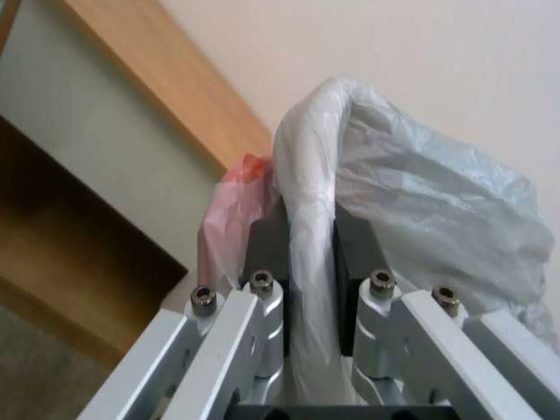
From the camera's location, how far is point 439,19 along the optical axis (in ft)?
2.205

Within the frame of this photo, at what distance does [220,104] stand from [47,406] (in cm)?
49.9

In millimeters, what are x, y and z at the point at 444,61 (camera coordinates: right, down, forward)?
(400, -271, 704)

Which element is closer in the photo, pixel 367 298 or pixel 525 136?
pixel 367 298

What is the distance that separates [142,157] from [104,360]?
0.360 m

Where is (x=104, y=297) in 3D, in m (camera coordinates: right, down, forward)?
(-0.370, 0.139, 0.609)

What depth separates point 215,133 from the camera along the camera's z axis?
18.27 inches

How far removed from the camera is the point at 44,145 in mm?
396

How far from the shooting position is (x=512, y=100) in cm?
74.1

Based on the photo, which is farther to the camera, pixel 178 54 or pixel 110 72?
pixel 178 54

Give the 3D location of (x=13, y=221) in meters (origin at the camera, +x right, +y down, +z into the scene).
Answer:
(-0.502, 0.017, 0.545)

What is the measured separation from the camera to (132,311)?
2.106 feet

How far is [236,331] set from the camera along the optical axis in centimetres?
7.3

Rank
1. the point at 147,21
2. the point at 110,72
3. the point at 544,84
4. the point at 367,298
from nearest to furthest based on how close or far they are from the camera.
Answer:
the point at 367,298
the point at 110,72
the point at 147,21
the point at 544,84

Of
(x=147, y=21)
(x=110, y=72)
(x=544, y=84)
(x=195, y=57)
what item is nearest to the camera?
(x=110, y=72)

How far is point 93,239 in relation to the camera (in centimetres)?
65.9

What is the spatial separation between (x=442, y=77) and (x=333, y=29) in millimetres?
292

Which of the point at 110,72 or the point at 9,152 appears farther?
the point at 9,152

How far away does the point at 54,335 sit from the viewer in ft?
1.784

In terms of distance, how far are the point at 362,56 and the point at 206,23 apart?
0.364 meters

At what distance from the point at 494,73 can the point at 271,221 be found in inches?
33.32

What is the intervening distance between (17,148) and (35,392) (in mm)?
341

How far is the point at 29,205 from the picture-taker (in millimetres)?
583
